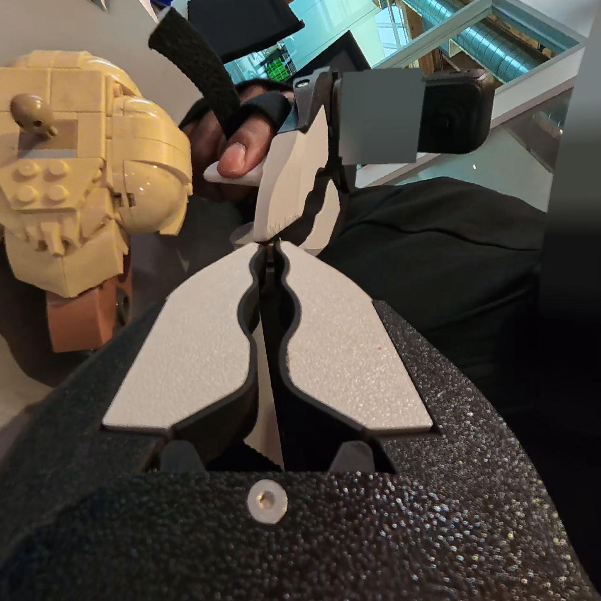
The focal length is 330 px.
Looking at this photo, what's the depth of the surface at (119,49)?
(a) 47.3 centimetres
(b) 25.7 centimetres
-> (b) 25.7 centimetres
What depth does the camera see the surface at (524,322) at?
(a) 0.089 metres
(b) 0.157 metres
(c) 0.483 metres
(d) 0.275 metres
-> (d) 0.275 metres
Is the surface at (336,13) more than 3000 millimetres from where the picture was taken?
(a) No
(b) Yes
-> (b) Yes
